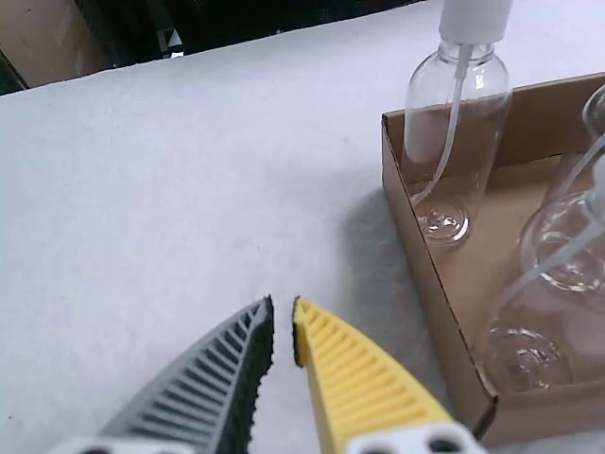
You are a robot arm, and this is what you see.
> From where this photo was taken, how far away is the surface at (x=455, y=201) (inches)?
That's 8.2 inches.
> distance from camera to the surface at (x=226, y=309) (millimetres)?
Looks like 223 millimetres.
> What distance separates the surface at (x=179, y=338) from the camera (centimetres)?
Maybe 21.9 centimetres.
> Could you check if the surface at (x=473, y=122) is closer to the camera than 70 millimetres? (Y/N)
N.
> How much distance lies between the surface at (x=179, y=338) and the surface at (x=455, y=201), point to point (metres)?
About 0.154 metres apart.
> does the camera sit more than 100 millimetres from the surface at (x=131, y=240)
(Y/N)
Y.
